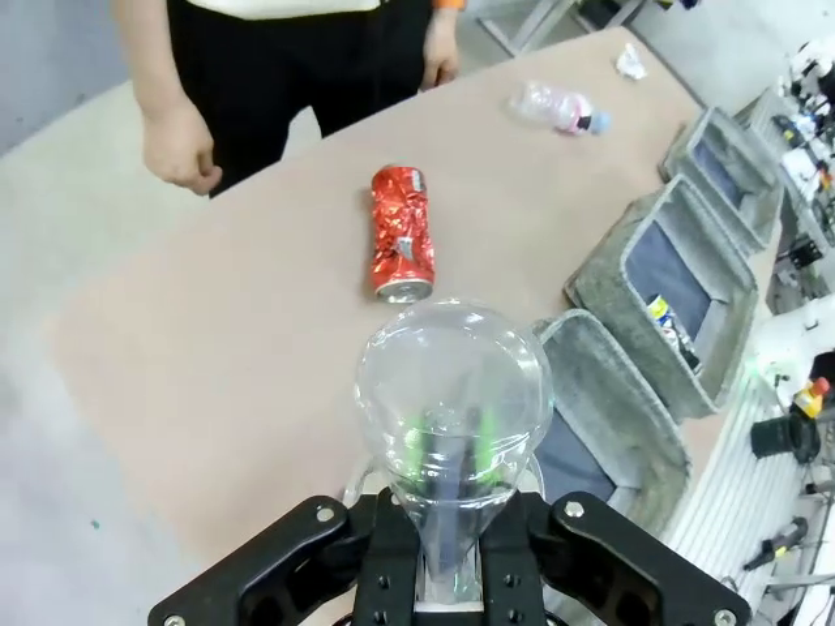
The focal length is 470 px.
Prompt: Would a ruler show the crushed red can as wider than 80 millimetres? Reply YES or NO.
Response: NO

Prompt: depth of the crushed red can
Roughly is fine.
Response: roughly 398 millimetres

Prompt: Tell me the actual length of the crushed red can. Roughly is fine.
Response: roughly 124 millimetres

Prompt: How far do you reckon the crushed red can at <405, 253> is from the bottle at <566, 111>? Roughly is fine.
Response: roughly 357 millimetres

